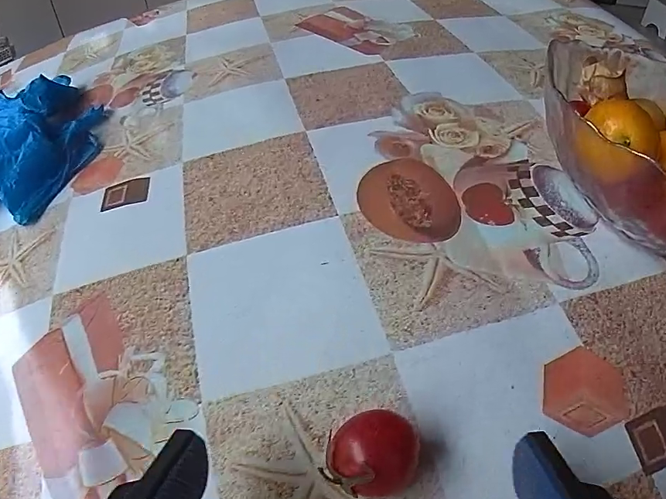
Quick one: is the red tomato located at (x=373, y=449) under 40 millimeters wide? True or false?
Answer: true
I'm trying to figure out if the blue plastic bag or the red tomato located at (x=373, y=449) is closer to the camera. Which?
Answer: the red tomato
